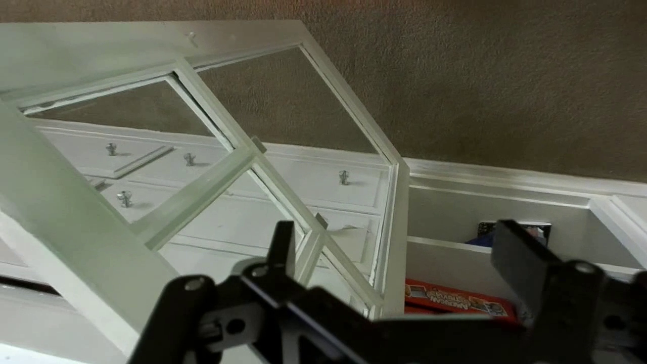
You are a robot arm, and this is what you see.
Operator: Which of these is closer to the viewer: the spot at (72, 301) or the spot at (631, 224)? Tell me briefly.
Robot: The spot at (72, 301), I think.
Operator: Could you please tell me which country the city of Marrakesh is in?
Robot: Morocco
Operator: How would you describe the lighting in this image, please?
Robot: Rather dim indoor lighting
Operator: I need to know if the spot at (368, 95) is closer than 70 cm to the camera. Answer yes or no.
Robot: no
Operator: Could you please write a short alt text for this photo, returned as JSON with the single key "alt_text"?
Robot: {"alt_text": "A gripper's view of furniture with an open glass-paned door, drawers with small knobs, and a few items on a shelf."}
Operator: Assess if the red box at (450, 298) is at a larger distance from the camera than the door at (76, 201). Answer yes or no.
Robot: yes
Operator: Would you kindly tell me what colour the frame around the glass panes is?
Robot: The frame around the glass panes is white.
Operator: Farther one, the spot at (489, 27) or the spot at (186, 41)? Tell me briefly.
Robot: The spot at (489, 27) is farther.
